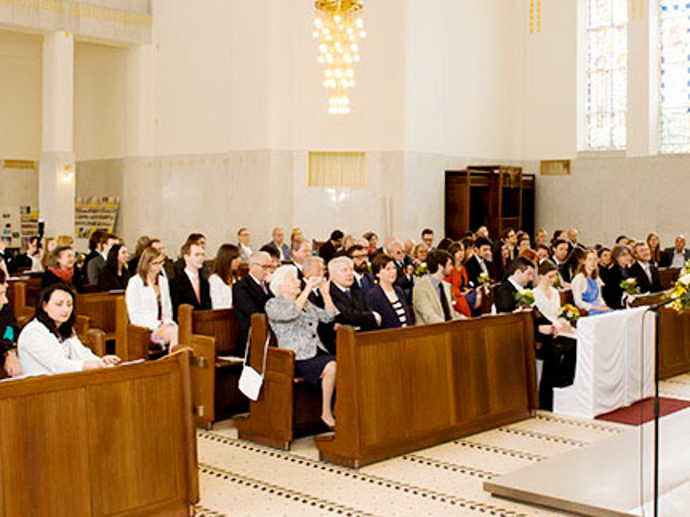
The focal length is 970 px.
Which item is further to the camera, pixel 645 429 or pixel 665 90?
pixel 665 90

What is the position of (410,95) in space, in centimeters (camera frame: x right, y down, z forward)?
(125, -310, 1821)

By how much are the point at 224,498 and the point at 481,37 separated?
15571 millimetres

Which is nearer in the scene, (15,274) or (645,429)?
(645,429)

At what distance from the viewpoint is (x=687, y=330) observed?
963 centimetres

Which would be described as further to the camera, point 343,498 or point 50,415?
point 343,498

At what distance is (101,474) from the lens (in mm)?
5147

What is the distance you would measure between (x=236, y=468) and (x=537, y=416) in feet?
8.51

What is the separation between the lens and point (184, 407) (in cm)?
550

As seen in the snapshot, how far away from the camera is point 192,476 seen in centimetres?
555

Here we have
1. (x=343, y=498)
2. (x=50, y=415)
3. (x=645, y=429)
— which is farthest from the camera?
(x=645, y=429)

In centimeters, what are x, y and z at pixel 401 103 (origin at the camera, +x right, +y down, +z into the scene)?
(106, -293, 1814)

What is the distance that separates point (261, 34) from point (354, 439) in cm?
1295

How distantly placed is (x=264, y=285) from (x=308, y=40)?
36.9ft

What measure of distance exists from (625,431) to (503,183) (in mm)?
12638

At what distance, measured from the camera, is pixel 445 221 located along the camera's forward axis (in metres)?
19.4

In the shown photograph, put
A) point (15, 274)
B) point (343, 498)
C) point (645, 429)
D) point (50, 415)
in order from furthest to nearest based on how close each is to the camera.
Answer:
point (15, 274) > point (645, 429) > point (343, 498) > point (50, 415)

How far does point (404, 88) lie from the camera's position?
59.4 ft

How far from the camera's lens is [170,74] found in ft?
65.8

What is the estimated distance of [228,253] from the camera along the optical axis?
9.12 metres

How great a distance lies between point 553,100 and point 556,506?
15.6m

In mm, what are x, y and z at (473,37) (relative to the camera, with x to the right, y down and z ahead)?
(2630, -4540, 19591)

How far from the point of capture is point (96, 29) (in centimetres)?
1947
